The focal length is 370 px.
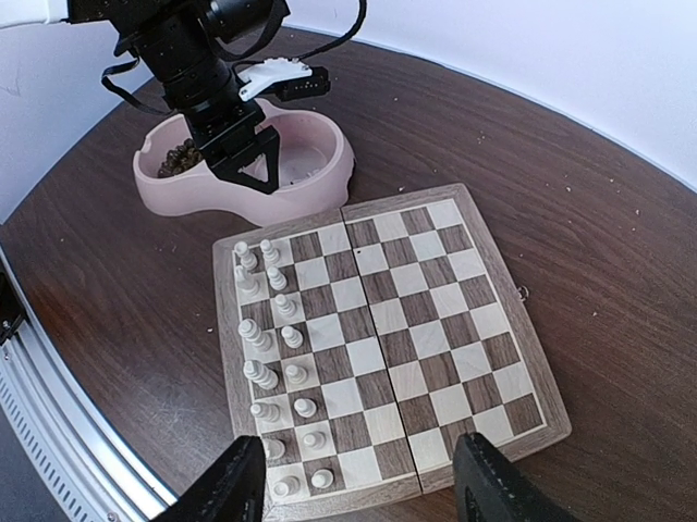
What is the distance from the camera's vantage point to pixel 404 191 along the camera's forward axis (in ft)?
1.407

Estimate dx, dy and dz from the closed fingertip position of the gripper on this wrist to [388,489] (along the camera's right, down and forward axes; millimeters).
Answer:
(26, 131, 162)

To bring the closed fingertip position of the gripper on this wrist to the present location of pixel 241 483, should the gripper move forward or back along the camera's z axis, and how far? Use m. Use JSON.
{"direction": "back", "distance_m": 0.017}

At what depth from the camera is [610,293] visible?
34.9 centimetres

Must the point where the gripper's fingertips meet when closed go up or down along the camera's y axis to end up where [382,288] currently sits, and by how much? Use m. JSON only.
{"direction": "up", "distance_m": 0.026}

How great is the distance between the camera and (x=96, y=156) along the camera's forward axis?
0.515 metres

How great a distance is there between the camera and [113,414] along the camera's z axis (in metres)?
0.311

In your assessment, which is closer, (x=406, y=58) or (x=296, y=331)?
(x=296, y=331)

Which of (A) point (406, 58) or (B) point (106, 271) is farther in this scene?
(A) point (406, 58)

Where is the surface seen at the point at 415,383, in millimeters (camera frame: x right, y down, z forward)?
(52, 106, 297)

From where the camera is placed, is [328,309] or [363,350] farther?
[328,309]

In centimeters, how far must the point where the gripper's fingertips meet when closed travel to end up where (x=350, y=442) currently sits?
20.7

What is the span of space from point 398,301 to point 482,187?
0.642ft

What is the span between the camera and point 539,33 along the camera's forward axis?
0.441 metres

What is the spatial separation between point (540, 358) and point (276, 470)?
0.251m

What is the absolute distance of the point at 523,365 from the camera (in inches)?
11.71

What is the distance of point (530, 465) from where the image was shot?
0.273 m

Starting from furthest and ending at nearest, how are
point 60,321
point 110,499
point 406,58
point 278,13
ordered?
point 406,58
point 60,321
point 110,499
point 278,13

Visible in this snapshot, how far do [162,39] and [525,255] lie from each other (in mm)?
404

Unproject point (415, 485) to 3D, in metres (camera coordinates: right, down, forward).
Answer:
(0.049, 0.182, 0.255)

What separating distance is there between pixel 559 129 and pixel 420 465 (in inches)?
19.48

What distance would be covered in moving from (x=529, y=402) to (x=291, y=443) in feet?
0.679

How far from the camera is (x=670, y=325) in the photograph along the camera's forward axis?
321 mm

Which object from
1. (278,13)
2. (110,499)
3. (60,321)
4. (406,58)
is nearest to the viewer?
(278,13)

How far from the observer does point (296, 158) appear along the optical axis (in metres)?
0.452

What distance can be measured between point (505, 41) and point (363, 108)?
26.3cm

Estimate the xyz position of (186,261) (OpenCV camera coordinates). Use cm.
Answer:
(-19.3, 0.4, 39.9)
